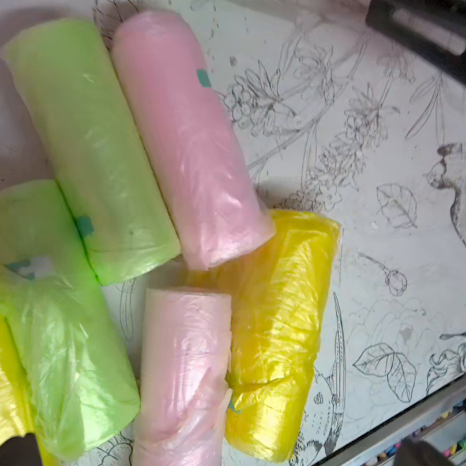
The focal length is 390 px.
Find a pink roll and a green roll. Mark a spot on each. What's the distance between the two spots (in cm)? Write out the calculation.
Pink roll: pixel (221, 222), depth ~ 22.7 cm
Green roll: pixel (56, 56), depth ~ 20.0 cm
Difference in the image plane ~ 11.6 cm
Depth difference = 22.7 - 20.0 = 2.7 cm
Total distance = sqrt(difference in the image plane**2 + depth difference**2) = sqrt(11.6**2 + 2.7**2) = 11.9 cm
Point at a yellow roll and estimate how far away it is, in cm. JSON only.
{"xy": [275, 282], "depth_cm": 24.0}
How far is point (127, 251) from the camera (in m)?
0.210
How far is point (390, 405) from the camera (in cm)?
32.2
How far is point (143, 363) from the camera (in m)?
0.233
